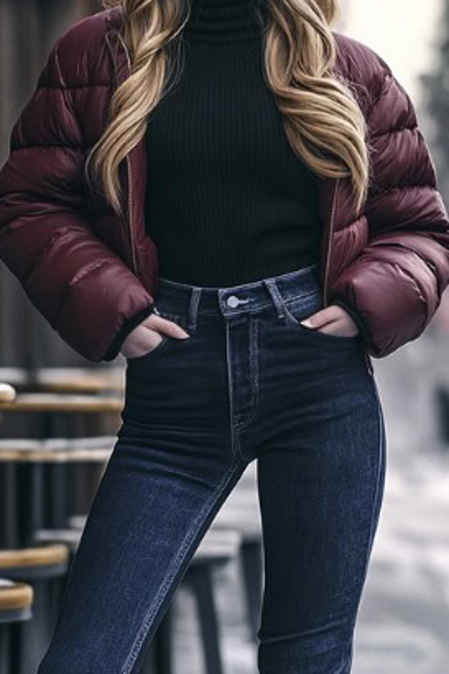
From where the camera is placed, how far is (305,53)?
3301mm

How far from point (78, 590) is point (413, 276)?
77 centimetres

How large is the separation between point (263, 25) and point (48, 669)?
3.72ft

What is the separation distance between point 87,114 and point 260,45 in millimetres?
314

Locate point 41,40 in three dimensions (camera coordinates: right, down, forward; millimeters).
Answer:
(-838, -1361, 9160)

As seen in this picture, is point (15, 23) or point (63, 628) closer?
point (63, 628)

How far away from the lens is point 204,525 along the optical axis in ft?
11.1

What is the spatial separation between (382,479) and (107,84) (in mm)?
825

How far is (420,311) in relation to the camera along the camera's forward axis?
337 cm

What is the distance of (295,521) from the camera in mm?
3365

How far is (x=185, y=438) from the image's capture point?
3331 millimetres

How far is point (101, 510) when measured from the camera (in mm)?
3305

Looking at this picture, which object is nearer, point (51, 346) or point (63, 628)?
point (63, 628)

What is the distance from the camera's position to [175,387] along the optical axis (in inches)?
131

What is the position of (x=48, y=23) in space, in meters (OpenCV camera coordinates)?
(-0.82, -1.45, 9.27)

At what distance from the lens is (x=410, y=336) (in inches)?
134

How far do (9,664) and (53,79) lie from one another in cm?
219

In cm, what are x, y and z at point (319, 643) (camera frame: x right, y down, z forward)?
(16, 53, 338)

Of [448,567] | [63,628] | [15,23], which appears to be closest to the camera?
[63,628]

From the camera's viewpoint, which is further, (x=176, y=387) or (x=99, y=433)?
(x=99, y=433)

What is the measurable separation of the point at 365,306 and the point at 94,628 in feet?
2.27

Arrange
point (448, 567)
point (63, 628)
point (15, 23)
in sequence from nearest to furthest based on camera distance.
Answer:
point (63, 628)
point (15, 23)
point (448, 567)

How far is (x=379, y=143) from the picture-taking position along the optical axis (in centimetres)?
344
